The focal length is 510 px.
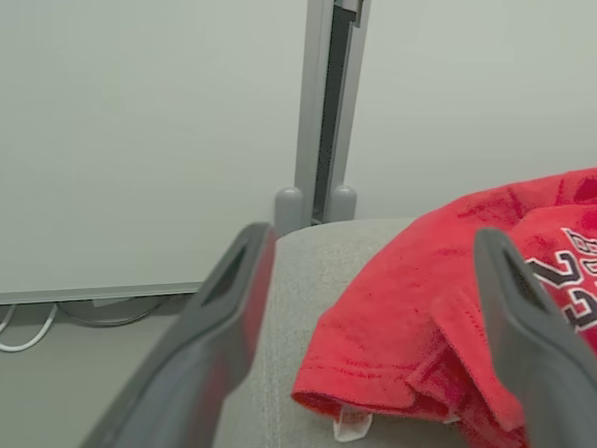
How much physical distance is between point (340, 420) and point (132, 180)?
50.4 cm

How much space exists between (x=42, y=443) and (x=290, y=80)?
0.528 m

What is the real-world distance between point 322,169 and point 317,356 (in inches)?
19.14

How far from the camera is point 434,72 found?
647 mm

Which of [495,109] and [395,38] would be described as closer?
[395,38]

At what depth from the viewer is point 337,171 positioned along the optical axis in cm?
71.5

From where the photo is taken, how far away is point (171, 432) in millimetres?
66

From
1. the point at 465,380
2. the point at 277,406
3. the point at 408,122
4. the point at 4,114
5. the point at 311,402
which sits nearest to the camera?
the point at 465,380

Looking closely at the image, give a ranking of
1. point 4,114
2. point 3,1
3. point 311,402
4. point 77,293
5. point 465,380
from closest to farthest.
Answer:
point 465,380
point 311,402
point 3,1
point 4,114
point 77,293

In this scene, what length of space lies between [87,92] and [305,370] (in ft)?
1.602

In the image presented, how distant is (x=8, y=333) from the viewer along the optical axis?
790 millimetres

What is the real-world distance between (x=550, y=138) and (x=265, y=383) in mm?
615

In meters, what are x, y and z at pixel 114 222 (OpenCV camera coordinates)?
(-0.240, -0.002, 0.712)

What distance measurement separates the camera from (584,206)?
0.711 feet

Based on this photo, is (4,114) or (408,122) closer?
(4,114)

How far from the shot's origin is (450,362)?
0.658ft

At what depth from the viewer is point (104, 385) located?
72.2 centimetres

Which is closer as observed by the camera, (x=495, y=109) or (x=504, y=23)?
(x=504, y=23)

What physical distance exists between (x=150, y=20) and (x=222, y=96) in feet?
0.370

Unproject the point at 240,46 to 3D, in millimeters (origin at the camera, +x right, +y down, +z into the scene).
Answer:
(-67, -208, 605)

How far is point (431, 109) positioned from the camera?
676 mm

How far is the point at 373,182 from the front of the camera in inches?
28.88

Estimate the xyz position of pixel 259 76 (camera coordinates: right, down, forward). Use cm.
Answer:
(-4.7, -17.9, 62.7)
